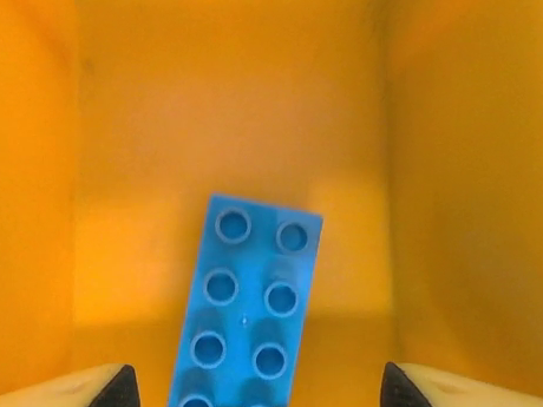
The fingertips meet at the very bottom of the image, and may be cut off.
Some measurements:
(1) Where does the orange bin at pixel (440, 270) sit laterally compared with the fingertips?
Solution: right 4.9 centimetres
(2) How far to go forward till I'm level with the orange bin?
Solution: 3.8 centimetres
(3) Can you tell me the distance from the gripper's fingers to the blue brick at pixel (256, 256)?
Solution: 3.8 centimetres
